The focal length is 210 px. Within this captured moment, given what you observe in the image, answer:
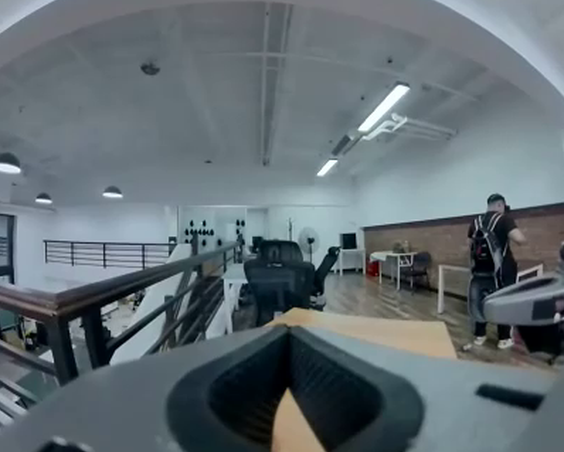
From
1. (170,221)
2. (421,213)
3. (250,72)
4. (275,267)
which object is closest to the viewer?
(275,267)

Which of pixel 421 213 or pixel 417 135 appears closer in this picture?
pixel 417 135

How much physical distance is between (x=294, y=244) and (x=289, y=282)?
0.901 feet

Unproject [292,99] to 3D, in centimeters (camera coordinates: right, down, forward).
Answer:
(16.5, -207.8, 319.4)

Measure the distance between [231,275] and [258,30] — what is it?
2855mm

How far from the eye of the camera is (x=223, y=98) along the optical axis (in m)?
3.196

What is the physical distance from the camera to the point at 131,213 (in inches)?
184.88

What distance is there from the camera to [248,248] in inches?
198.29

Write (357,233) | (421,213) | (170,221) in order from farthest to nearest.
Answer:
(357,233)
(170,221)
(421,213)

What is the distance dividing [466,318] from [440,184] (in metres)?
2.269

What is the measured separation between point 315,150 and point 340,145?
4.955 ft

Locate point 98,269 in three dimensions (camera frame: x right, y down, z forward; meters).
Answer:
(-4.850, 1.190, 4.654)

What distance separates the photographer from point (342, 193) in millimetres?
5370

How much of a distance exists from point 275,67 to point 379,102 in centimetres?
143.7

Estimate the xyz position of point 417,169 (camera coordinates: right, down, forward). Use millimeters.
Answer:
(2715, -1133, 3763)

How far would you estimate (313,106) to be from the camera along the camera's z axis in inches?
132.87

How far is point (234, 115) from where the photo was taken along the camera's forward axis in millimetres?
3682

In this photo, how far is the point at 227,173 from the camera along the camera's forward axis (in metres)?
5.010

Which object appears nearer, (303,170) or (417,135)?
(417,135)

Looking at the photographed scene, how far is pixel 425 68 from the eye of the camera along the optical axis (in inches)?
83.45

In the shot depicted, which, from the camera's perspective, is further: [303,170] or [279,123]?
[303,170]

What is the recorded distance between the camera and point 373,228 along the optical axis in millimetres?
5384

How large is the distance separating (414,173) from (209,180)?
4.580 m
